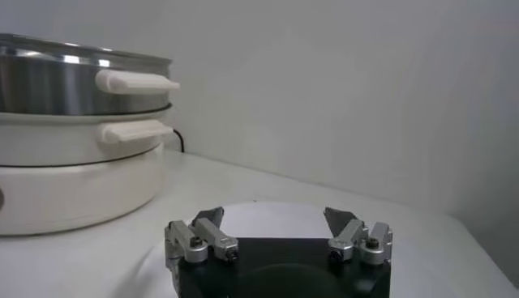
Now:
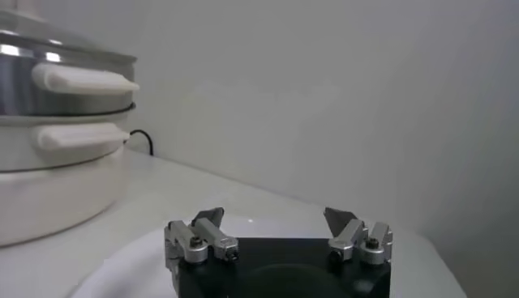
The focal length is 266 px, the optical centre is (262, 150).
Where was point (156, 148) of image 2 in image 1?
[187, 146]
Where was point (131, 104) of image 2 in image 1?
[169, 103]
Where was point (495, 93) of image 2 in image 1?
out of view
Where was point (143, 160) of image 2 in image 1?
[177, 157]
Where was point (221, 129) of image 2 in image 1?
[248, 124]
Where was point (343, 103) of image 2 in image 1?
[364, 90]
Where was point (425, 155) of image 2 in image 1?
[449, 136]
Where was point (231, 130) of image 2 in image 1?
[257, 124]
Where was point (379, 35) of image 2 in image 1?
[397, 21]
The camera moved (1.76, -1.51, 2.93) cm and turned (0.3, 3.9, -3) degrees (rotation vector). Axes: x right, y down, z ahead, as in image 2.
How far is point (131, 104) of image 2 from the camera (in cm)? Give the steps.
Same point in image 1: (169, 103)
Lens distortion: small
Corrected for the turn = (169, 103) rotated by (-0.3, -3.9, 3) degrees = (151, 98)
Disparity in x = 151 - 131 = 20 px
Pixels from centre = 151 - 262 = -111 px
Depth = (focal length × move right - pixels from centre × move ahead) / disparity = (266 × 1.76 - (-111) × 2.93) / 20 = (468.16 - (-325.23)) / 20 = 793.39 / 20 = 39.7 cm
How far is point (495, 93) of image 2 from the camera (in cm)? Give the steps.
Same point in image 1: out of view, so can't triangulate
Depth ≈ 43.5 cm
